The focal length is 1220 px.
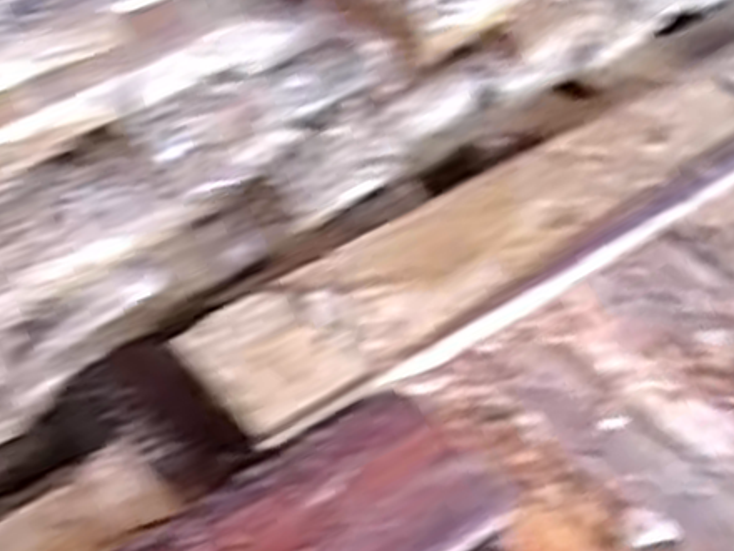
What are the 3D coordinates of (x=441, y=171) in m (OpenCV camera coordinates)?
(0.041, -0.057, 0.664)

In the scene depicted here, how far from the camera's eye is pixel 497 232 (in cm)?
60.8

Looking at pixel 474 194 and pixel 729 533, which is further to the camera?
pixel 474 194

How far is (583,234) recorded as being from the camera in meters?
0.596

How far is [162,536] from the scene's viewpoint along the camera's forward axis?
470mm

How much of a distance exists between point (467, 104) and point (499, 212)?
0.071m

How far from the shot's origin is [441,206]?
63.9 centimetres

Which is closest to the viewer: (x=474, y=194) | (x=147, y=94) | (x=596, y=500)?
(x=147, y=94)

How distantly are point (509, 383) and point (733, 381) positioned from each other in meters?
0.107

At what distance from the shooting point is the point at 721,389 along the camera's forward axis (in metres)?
0.562

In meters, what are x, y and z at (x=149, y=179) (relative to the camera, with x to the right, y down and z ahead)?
(-0.093, -0.041, 0.522)

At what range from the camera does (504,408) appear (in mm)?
543

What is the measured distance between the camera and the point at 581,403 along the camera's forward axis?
0.551 m

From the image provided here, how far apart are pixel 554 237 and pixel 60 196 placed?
0.776 ft

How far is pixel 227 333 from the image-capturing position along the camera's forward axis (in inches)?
21.17

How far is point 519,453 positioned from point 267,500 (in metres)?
0.116

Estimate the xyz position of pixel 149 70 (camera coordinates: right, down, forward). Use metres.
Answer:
(-0.083, -0.078, 0.462)

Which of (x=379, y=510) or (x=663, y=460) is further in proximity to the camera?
(x=663, y=460)

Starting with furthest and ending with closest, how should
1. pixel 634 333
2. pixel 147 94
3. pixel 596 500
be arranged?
pixel 634 333
pixel 596 500
pixel 147 94

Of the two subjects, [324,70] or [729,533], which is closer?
[729,533]

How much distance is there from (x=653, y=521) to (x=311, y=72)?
0.263 meters

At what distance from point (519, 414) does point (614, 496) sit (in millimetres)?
56

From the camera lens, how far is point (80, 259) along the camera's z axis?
498mm
